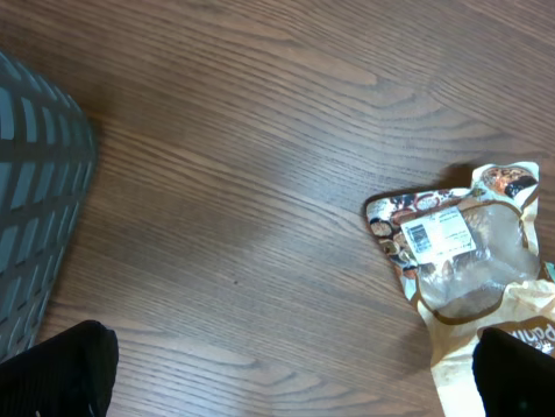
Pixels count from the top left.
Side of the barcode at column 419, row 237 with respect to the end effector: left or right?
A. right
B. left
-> A
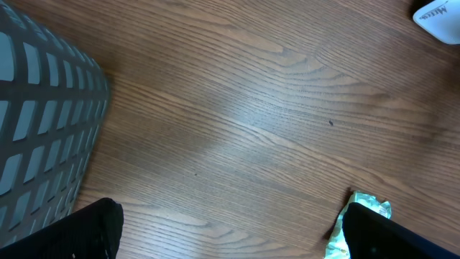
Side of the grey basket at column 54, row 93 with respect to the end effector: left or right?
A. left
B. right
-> A
